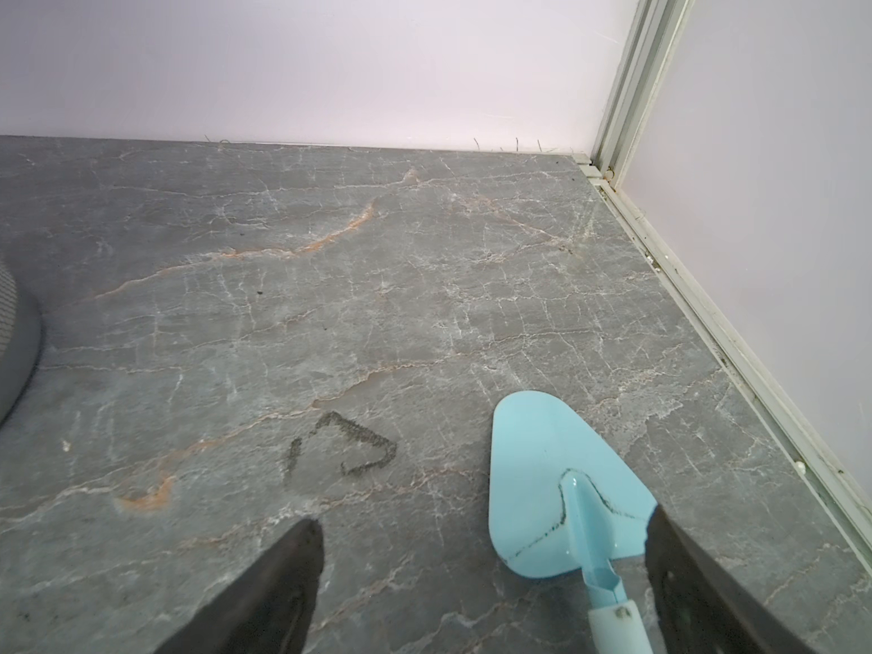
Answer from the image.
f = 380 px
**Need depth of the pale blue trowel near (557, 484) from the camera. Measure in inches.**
Approx. 6.3 in.

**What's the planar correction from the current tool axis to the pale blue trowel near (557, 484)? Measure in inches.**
Right 1.3 in; down 1.6 in.

